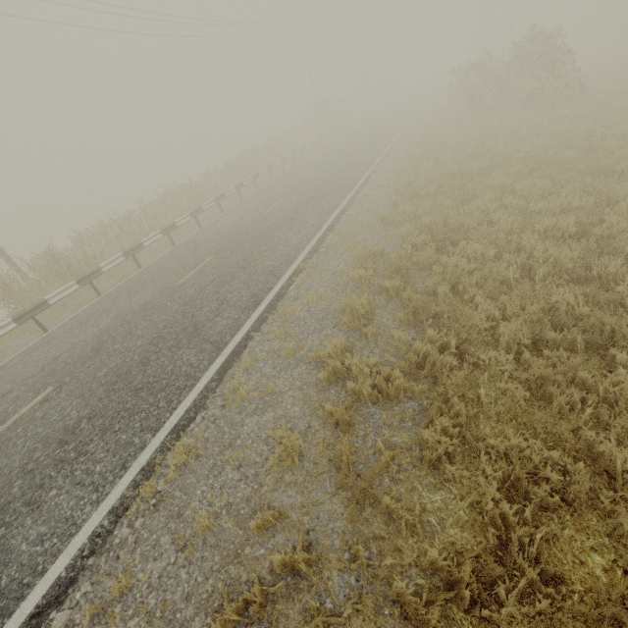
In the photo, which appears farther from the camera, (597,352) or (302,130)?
(302,130)

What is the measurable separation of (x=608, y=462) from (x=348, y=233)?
796 centimetres

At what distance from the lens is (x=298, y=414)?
4.64m

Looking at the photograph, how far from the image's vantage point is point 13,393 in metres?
6.88

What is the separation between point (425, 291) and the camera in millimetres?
6363

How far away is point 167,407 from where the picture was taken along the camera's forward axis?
5.29 m

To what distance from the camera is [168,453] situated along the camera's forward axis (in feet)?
15.3

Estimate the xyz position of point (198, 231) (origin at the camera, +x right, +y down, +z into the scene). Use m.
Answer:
(-5.47, -3.93, 14.89)

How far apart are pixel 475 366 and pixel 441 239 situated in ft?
12.8

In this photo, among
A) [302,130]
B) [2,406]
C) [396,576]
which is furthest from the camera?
[302,130]

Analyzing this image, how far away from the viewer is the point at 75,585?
11.5 ft

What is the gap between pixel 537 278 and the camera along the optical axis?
16.7ft

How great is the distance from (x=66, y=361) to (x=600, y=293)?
10.4m

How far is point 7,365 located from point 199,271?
554cm

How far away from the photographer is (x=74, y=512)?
162 inches

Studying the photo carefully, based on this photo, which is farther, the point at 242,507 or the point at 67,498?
the point at 67,498

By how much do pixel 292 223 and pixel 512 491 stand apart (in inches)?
401

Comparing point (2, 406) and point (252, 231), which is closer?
point (2, 406)

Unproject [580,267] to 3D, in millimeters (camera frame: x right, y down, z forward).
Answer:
(4772, -835, 5625)

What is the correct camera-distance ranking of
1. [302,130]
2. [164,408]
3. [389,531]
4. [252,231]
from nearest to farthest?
[389,531] < [164,408] < [252,231] < [302,130]

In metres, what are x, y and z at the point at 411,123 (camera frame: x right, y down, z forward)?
(7.70, -15.05, 24.77)

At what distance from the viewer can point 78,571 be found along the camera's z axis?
3596 mm
